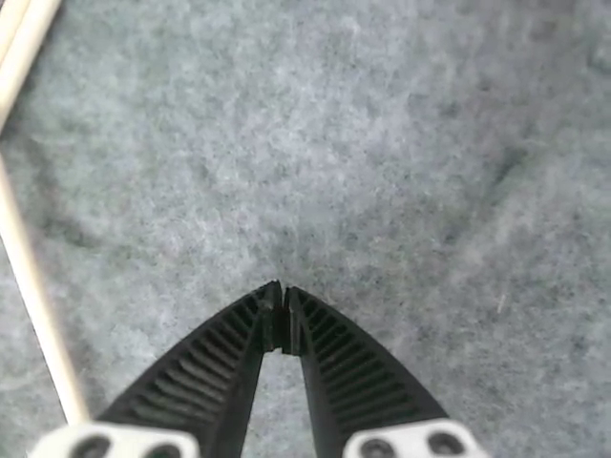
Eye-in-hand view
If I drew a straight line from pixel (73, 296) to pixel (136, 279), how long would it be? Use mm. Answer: The segment joining pixel (73, 296) and pixel (136, 279) has a length of 19 millimeters.
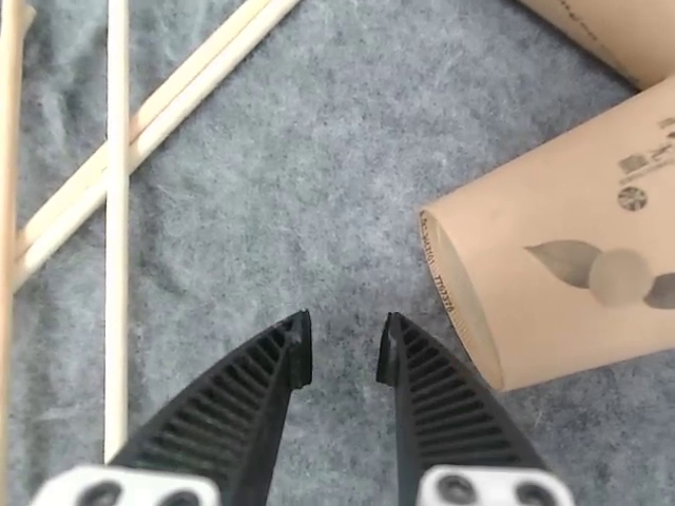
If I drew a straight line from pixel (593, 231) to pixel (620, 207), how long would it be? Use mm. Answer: The segment joining pixel (593, 231) and pixel (620, 207) has a length of 8 millimeters.
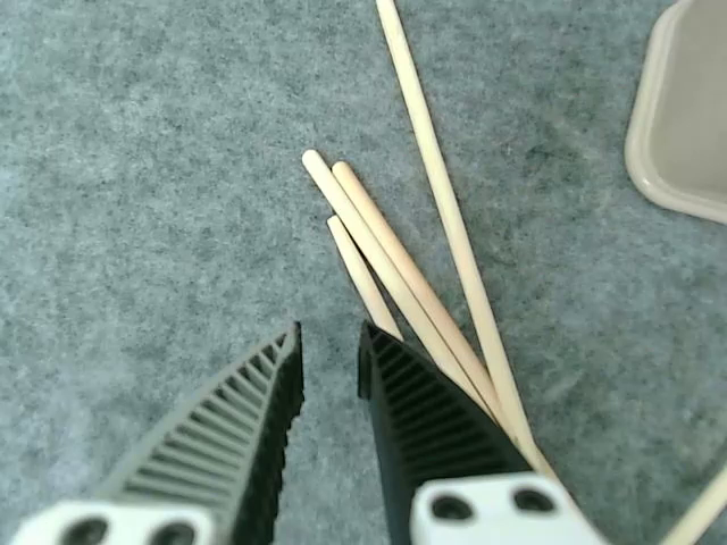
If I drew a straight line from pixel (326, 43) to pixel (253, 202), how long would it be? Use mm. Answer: The segment joining pixel (326, 43) and pixel (253, 202) has a length of 58 millimeters.
